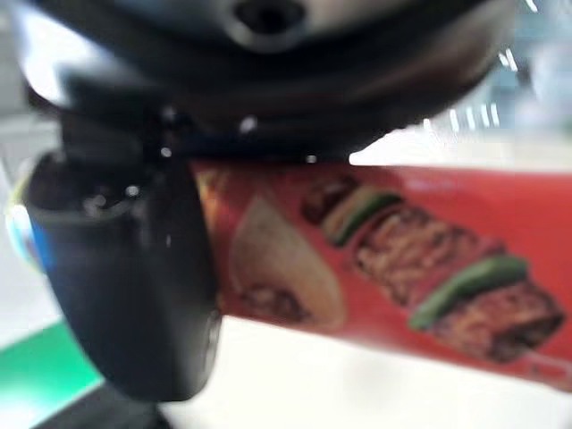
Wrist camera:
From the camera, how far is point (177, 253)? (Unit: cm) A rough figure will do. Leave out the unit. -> 7
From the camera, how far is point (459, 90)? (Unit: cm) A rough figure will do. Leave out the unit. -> 7
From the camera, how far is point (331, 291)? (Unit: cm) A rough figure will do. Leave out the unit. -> 8
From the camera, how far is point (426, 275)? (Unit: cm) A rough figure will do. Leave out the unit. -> 7
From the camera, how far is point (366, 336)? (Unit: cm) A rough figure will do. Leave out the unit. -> 8
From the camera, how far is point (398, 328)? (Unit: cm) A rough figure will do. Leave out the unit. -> 8
